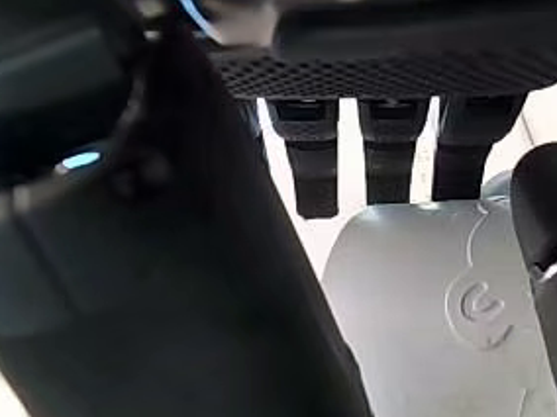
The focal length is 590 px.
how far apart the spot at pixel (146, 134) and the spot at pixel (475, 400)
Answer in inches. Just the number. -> 3.4
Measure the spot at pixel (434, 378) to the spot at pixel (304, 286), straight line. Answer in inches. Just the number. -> 2.4
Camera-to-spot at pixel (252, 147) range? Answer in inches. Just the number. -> 2.5
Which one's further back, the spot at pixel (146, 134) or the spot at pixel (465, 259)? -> spot at pixel (465, 259)
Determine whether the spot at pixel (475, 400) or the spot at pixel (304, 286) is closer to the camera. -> spot at pixel (304, 286)
